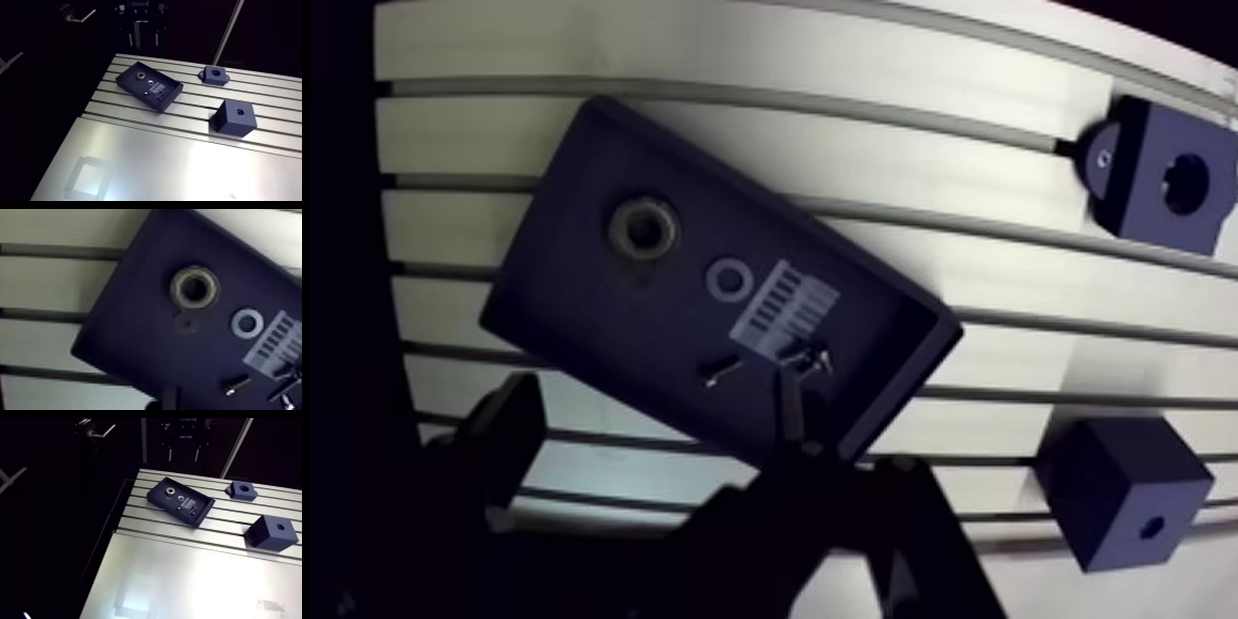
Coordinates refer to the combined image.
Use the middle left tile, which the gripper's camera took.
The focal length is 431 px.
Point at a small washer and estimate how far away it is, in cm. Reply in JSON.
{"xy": [250, 321], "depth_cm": 31.1}
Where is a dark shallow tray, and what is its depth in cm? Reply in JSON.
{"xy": [162, 275], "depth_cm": 29.5}
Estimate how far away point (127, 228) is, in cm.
28.5
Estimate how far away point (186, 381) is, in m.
0.330
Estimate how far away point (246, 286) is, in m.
0.301
